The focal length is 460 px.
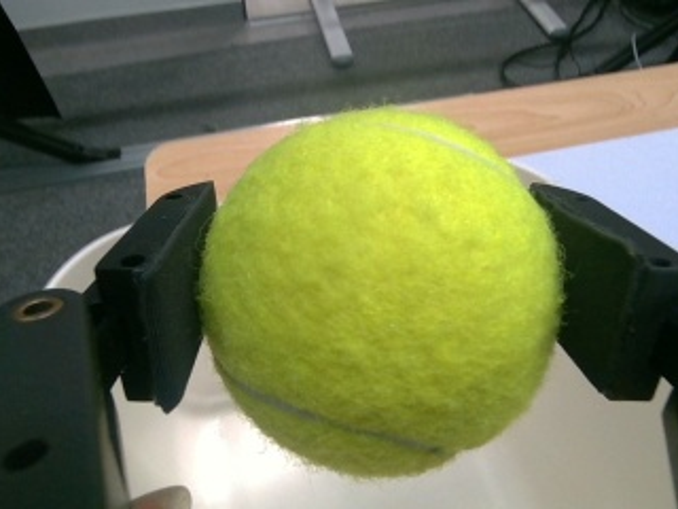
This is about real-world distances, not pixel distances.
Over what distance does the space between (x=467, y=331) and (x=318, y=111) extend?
1392 millimetres

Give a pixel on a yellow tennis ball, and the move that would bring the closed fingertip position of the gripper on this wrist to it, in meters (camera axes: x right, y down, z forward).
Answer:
[380,289], offset (0.001, 0.010, -0.035)

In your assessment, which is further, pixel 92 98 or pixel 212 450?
pixel 92 98

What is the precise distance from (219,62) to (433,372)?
1611mm

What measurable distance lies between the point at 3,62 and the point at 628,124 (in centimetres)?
125.1

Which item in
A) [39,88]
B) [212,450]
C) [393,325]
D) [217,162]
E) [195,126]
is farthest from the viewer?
[195,126]

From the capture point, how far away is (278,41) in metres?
1.565

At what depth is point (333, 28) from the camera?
60.95 inches

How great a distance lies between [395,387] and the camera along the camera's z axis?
7.4cm

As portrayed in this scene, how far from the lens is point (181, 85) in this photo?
1432mm

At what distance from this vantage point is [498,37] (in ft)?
5.362

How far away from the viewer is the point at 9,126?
1098 millimetres

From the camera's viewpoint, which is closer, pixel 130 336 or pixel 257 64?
pixel 130 336

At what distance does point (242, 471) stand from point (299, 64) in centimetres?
146.8

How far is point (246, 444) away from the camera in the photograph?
0.246 meters

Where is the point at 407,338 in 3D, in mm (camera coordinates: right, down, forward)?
(11, 13, 73)

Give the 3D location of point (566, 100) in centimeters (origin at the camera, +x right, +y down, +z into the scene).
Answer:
(22.1, -14.9, 44.3)

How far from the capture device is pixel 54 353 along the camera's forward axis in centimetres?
6.4
